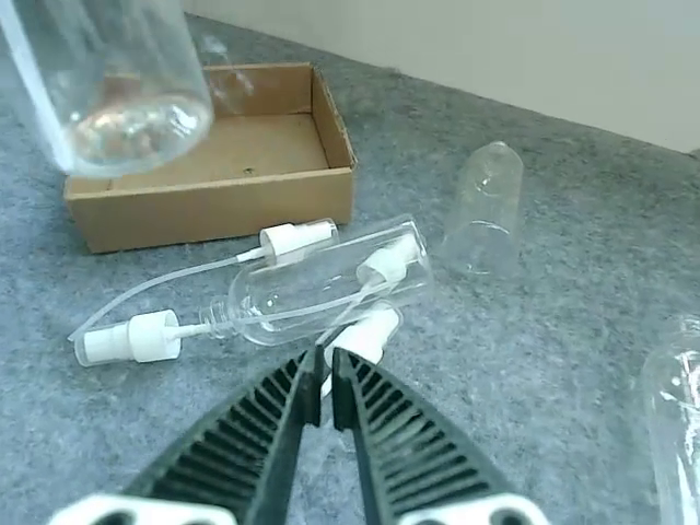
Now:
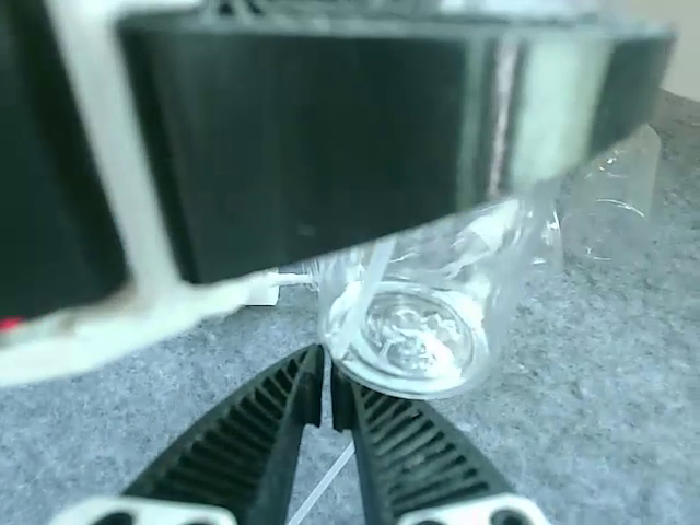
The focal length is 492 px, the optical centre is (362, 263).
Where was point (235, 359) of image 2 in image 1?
[139, 417]
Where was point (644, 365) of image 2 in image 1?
[524, 365]
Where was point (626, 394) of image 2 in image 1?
[510, 394]
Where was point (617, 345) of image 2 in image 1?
[500, 350]
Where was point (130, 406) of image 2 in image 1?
[30, 480]
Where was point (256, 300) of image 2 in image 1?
[158, 355]
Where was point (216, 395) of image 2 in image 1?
[120, 456]
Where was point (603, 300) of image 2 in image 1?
[486, 310]
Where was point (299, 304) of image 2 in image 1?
[202, 353]
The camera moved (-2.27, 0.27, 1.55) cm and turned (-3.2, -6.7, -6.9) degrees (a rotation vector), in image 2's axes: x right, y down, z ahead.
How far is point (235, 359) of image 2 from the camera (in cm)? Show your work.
In image 1: (139, 417)
Lens distortion: small
Corrected for the turn = (139, 417) rotated by (3.2, 6.7, 6.9) degrees = (194, 358)
Disparity in x = 194 - 235 = -41 px
Pixels from centre = 194 - 362 = -168 px
Depth = (focal length * move right - pixels from centre * move ahead) / disparity = (492 * (-2.27) - (-168) * 1.55) / (-41) = (-1116.84 - (-260.4)) / (-41) = -856.44 / (-41) = 20.9 cm
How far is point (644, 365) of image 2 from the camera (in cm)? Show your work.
In image 1: (524, 365)
Lens distortion: small
Corrected for the turn = (524, 365) rotated by (3.2, 6.7, 6.9) degrees = (576, 363)
Disparity in x = 576 - 644 = -68 px
Pixels from centre = 576 - 362 = 214 px
Depth = (focal length * move right - pixels from centre * move ahead) / disparity = (492 * (-2.27) - 214 * 1.55) / (-68) = (-1116.84 - 331.7) / (-68) = -1448.54 / (-68) = 21.3 cm
